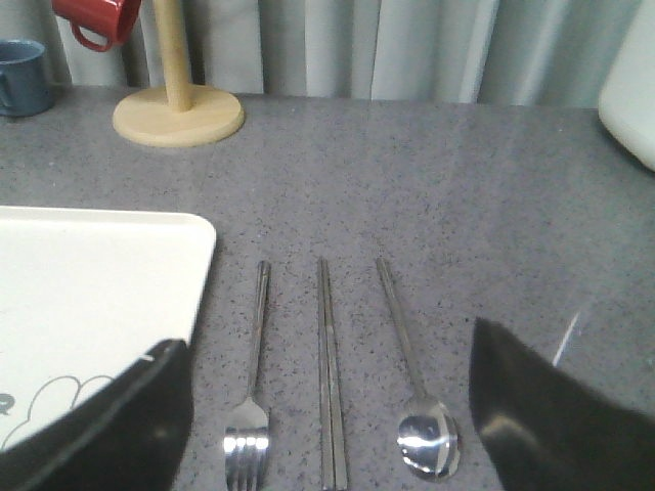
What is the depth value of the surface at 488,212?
48.5 centimeters.
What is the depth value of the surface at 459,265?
42.3 centimeters.
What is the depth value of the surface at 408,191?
50.5 centimeters.
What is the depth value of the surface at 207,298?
38.0 centimeters.
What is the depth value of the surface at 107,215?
43.5 centimeters.
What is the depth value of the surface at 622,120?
55.9 centimeters.
